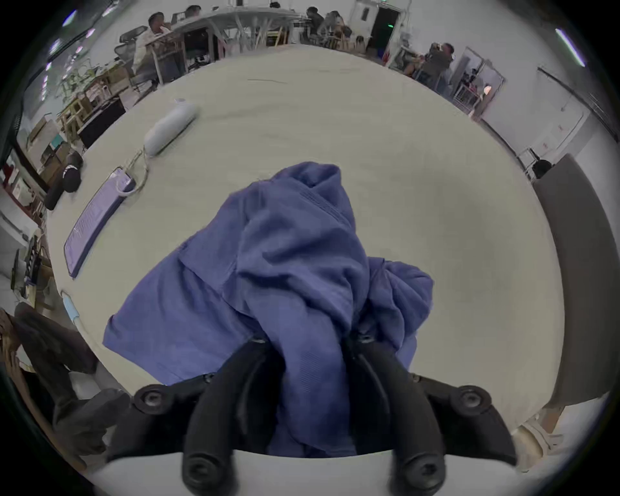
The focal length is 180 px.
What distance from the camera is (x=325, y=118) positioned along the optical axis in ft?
0.824

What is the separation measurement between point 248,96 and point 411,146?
31.2 cm

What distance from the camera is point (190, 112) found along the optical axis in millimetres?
198

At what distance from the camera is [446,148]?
29.5 centimetres

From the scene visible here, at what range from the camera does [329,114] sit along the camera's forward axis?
25.6 centimetres

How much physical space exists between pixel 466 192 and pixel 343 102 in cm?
28.8

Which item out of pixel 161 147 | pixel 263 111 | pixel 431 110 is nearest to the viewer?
pixel 161 147

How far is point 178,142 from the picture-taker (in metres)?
0.192

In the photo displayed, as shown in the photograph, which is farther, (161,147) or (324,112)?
(324,112)

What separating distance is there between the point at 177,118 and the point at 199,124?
3.9 cm

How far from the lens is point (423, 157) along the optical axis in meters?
0.252

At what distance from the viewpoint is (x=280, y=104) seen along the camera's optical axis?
0.254m

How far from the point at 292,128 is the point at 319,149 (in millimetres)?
61

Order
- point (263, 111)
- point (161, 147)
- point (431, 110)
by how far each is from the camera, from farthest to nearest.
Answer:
point (431, 110) → point (263, 111) → point (161, 147)

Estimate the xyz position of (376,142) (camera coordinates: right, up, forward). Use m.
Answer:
(0.103, 0.165, 0.244)

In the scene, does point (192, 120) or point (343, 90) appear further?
point (343, 90)

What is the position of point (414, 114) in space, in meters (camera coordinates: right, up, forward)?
(0.259, 0.334, 0.331)

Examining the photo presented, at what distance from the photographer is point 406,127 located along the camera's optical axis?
28.6cm

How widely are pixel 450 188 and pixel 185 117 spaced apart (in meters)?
0.444

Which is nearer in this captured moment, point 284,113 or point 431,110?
point 284,113

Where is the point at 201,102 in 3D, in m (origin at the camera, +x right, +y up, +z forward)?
(-0.210, 0.283, 0.239)

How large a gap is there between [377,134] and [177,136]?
317mm

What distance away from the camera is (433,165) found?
250 mm
